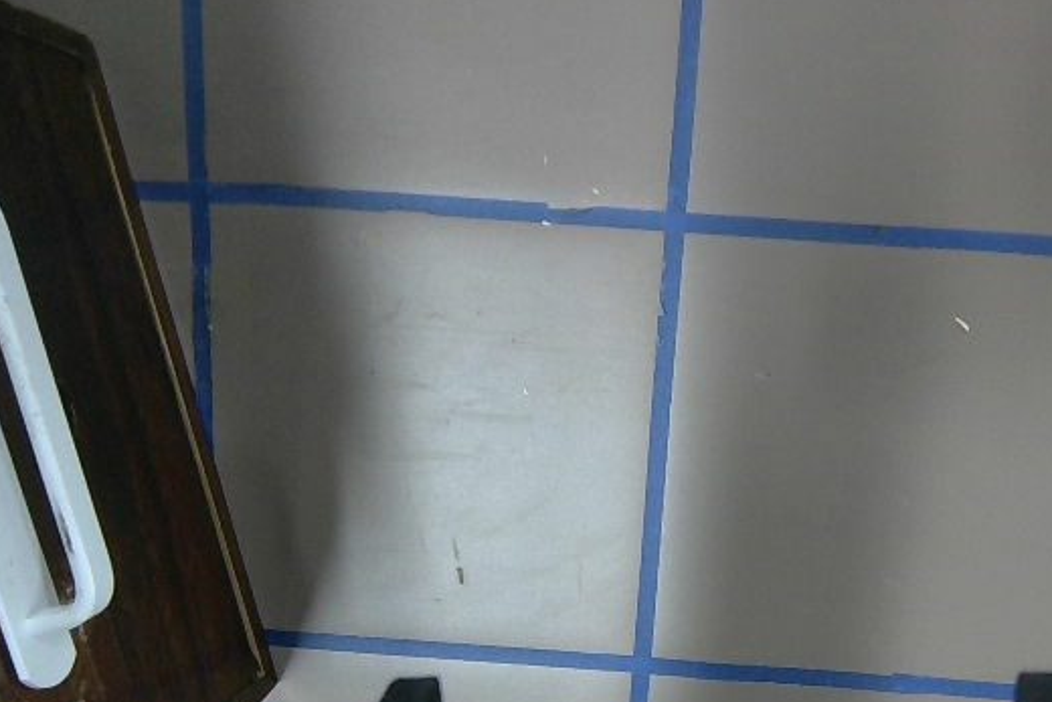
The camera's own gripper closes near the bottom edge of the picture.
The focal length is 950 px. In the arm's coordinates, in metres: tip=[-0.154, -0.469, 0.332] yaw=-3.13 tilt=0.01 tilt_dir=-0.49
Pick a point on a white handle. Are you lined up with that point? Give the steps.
White handle: at (37, 624)
Where the gripper would land: (702, 416)
Gap right in the picture ≈ -0.241 m
Gap up in the picture ≈ -0.049 m
Picture right, in the arm's axes = (cos(yaw), sin(yaw)) = (cos(-3.13), sin(-3.13)) = (-1.000, -0.012)
Picture up, in the arm's axes = (-sin(yaw), cos(yaw)) = (0.012, -1.000)
Move = gap right · picture right + gap up · picture up = -0.241 · (-1.000, -0.012) + (-0.049) · (0.012, -1.000) = (0.240, 0.052) m
New position = tip + move = (-0.154, -0.469) + (0.240, 0.052) = (0.086, -0.417) m
Distance to move = √(0.240² + 0.052²) = 0.246 m
Lined up (within 0.02 m)? 0.246 ≥ 0.02, so no
